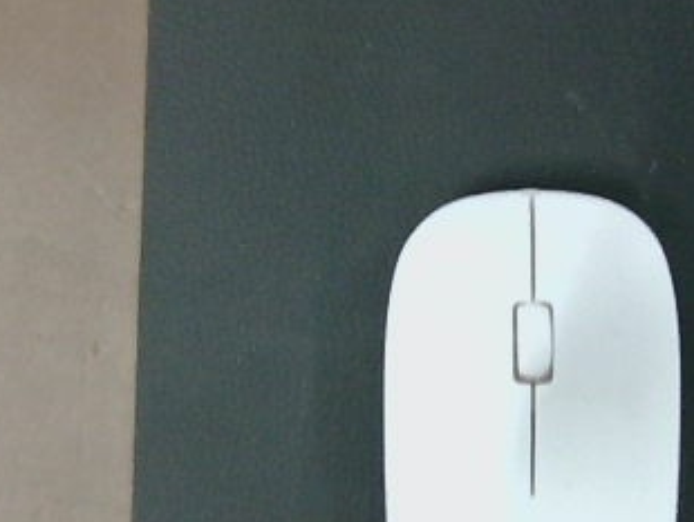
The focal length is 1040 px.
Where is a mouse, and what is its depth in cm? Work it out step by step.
Pixel: (531, 314)
Opposite edges: (383, 444), (679, 444)
Size in the image = 679 - 383 = 296 px
Actual size ≈ 5.7 cm
Distance = focal length × actual size / size in the image = 1040 × 5.7 / 296 = 20.0 cm
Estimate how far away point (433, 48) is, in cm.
20.1
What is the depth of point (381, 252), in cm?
21.3
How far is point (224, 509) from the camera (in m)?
0.229
